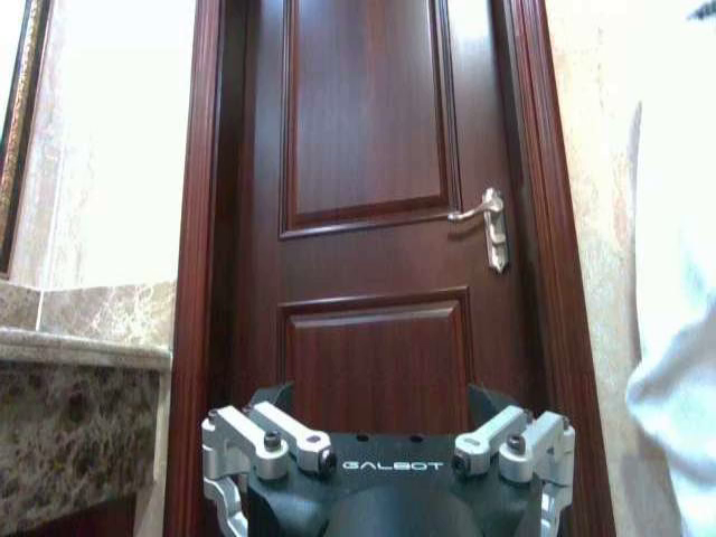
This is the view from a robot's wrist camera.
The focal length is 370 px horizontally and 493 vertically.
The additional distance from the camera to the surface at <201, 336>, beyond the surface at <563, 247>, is 0.120 m.
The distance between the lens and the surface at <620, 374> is 0.632 m.
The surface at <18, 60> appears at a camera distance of 0.825 m.
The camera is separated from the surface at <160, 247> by 0.859 m.
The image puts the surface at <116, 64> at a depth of 0.993 m.
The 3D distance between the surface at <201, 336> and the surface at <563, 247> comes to 0.746 m.
